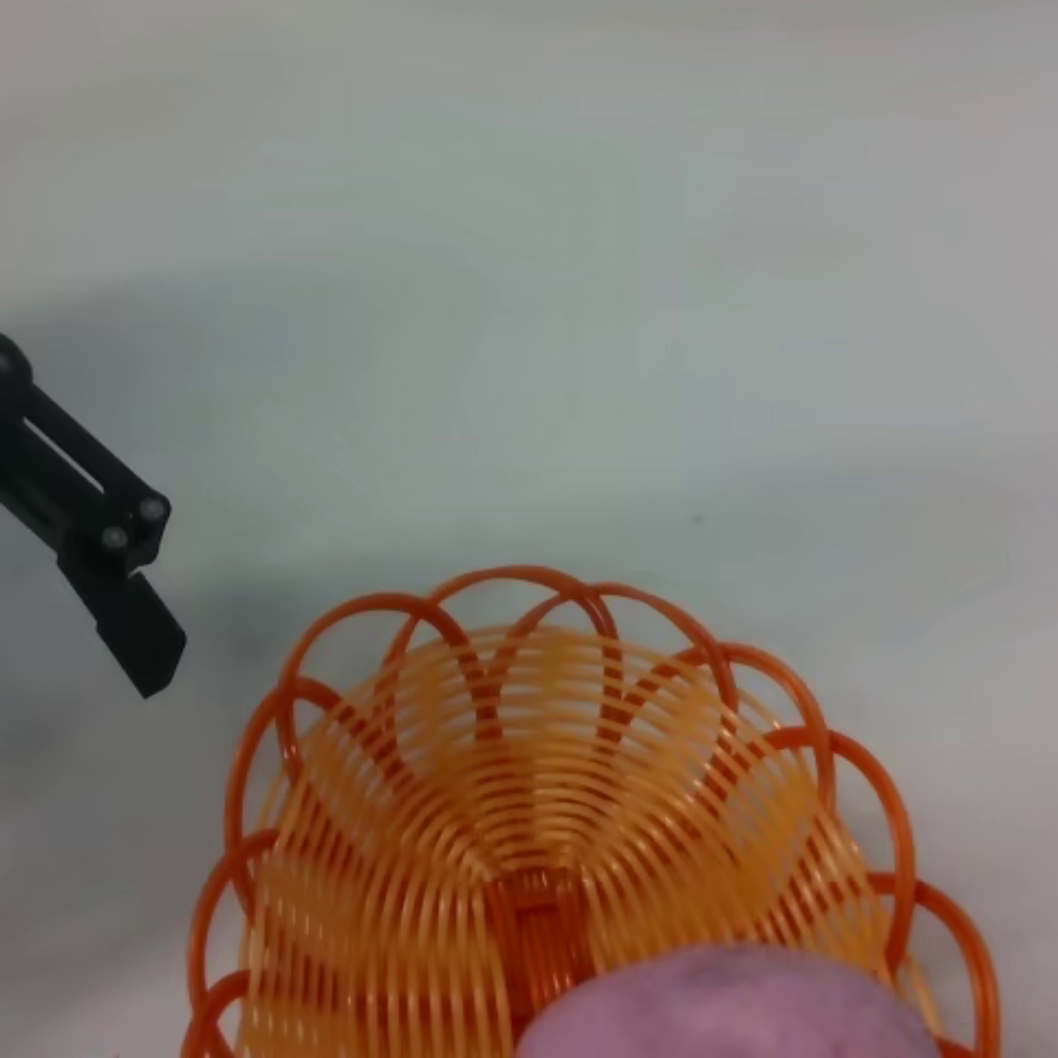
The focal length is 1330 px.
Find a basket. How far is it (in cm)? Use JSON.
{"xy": [545, 805], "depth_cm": 27.4}
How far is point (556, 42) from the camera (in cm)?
53.2
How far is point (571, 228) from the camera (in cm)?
44.2
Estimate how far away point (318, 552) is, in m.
0.348
